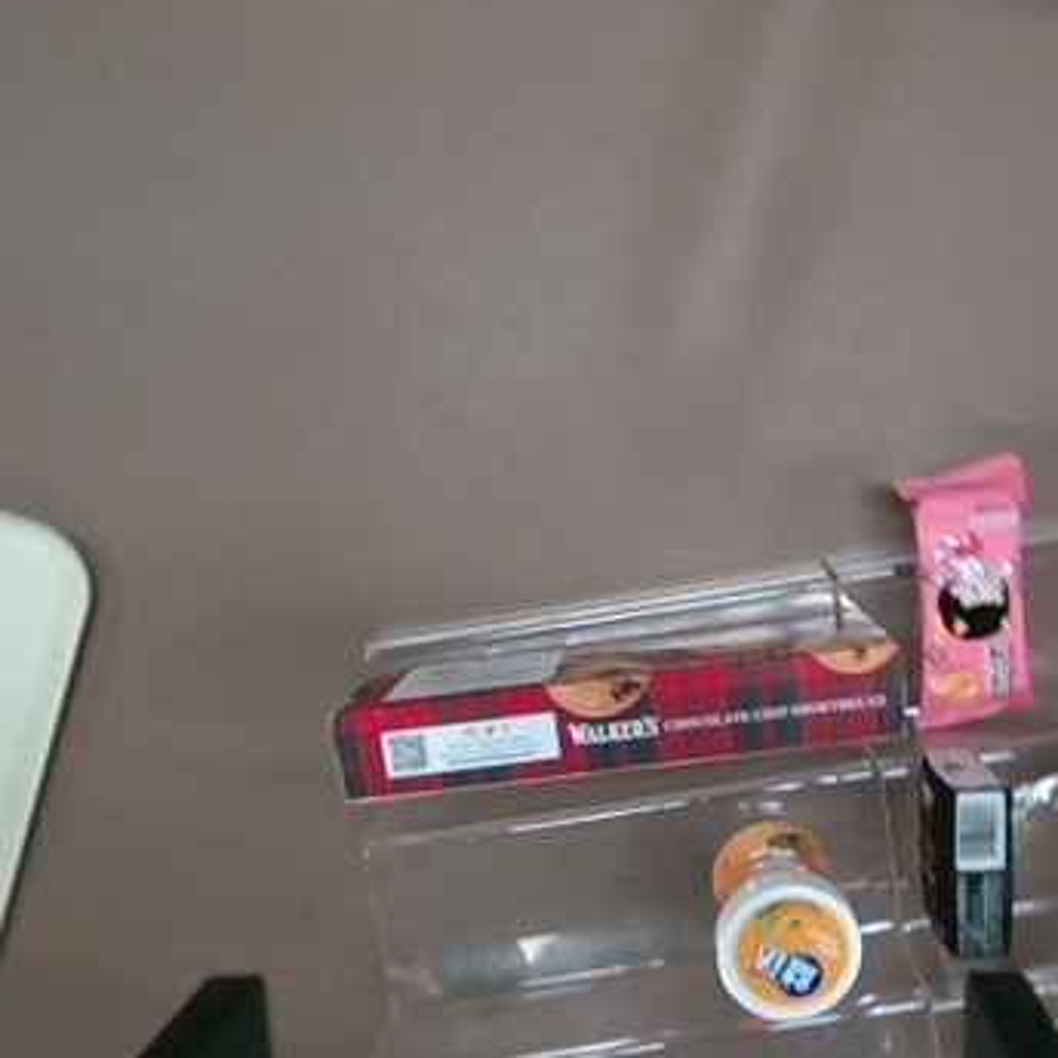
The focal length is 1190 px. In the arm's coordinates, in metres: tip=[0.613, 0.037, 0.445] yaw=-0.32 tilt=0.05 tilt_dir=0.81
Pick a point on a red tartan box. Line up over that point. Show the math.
Red tartan box: pixel (801, 681)
Spot straight below the gripper: (668, 612)
Error right in the picture ≈ 0.057 m
Error up in the picture ≈ -0.019 m
Picture right, in the arm's axes = (cos(yaw), sin(yaw)) = (cos(-0.32), sin(-0.32)) = (0.949, -0.315)
Picture up, in the arm's axes = (-sin(yaw), cos(yaw)) = (0.315, 0.949)
Move = error right × picture right + error up × picture up = 0.057 × (0.949, -0.315) + (-0.019) × (0.315, 0.949) = (0.048, -0.036) m
New position = tip + move = (0.613, 0.037) + (0.048, -0.036) = (0.661, 0.001) m
Length of the move = √(0.048² + (-0.036)²) = 0.060 m
Lined up before the move (within 0.02 m)? 0.060 ≥ 0.02, so no
